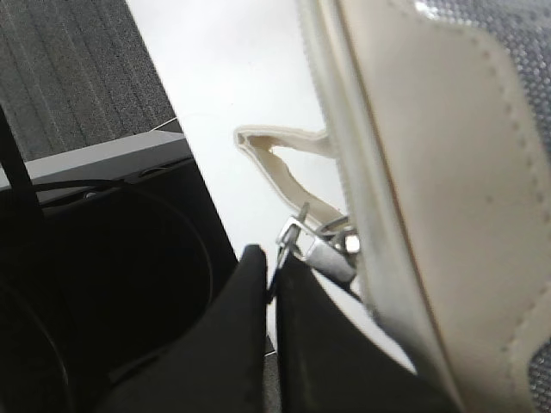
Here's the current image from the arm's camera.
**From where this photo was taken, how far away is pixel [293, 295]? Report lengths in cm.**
8.9

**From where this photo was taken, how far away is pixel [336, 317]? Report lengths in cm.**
8.1

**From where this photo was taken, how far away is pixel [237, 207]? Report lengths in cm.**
23.2

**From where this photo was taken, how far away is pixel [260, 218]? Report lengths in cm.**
22.7

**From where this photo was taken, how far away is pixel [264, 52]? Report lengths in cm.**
22.2

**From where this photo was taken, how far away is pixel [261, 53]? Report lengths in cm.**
22.3

